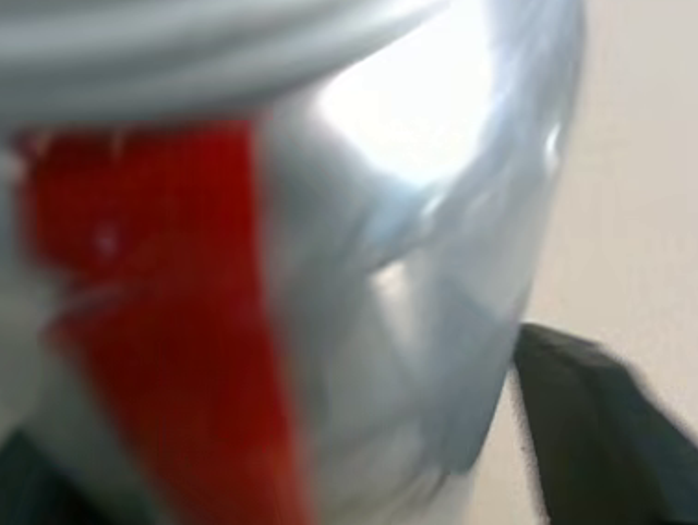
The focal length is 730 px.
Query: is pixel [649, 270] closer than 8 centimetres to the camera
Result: No
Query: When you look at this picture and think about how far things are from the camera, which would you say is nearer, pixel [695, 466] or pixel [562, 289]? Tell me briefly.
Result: That's pixel [695, 466].
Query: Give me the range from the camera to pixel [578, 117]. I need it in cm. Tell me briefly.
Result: Around 20.7 centimetres.
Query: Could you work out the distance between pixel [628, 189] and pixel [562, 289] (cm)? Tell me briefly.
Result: About 3.9 centimetres, straight-line.
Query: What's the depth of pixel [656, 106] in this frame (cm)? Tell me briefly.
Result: The camera is 21.3 centimetres from pixel [656, 106].
